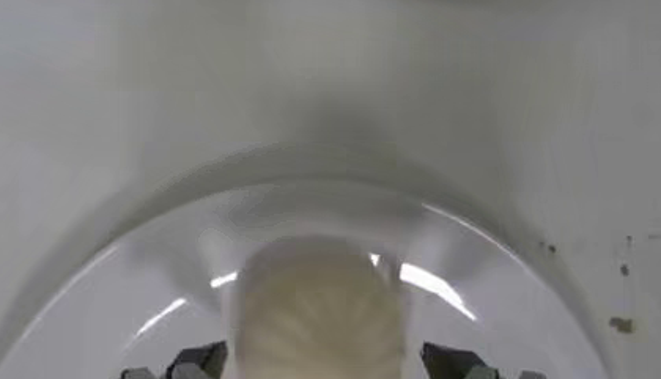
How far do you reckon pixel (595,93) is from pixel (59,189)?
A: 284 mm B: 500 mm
A
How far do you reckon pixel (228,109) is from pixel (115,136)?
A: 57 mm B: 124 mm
A
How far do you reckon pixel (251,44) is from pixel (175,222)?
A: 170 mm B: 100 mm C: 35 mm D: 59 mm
B
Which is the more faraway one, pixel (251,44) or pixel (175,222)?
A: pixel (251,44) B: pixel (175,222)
A
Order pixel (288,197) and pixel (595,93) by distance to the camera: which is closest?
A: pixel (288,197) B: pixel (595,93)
A
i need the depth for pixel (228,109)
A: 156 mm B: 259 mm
B
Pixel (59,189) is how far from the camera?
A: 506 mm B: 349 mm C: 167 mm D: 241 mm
D
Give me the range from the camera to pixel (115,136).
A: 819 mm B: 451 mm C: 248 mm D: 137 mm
C
